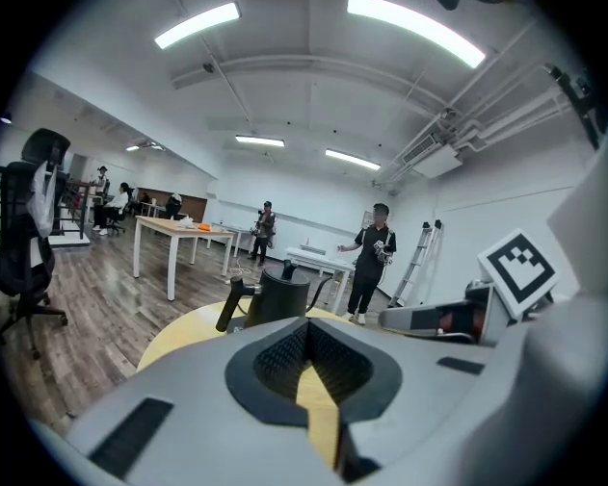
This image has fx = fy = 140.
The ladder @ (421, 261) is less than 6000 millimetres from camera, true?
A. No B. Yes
B
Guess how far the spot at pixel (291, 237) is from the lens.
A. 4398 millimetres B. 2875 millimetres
A
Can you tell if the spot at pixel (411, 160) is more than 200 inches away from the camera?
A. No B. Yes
A
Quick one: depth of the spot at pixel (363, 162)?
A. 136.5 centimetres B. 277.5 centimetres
B
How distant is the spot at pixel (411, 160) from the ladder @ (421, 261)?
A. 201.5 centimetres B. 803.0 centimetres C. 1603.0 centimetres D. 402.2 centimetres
A
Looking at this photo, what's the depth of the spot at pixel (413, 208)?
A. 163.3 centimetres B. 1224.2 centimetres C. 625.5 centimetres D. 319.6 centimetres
D
